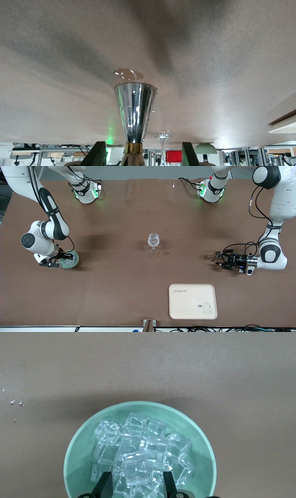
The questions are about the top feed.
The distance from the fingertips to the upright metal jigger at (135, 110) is 1.6 in.
